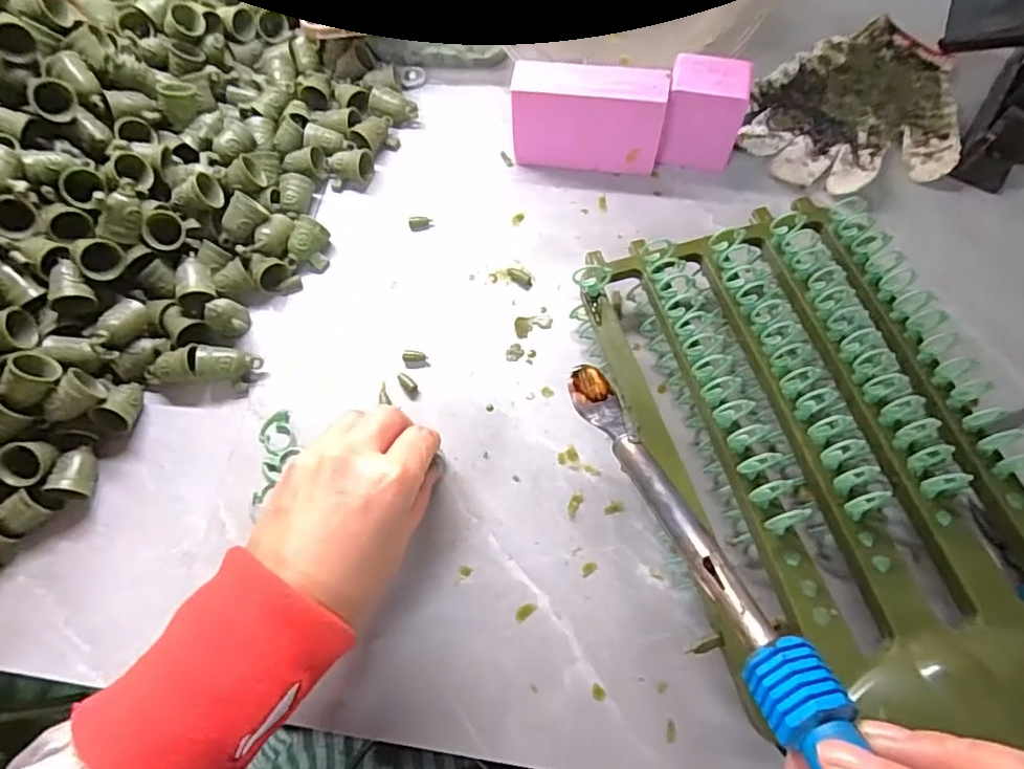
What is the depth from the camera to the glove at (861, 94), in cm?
47.2
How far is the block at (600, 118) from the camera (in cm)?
43.7
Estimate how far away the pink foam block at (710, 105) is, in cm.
43.6
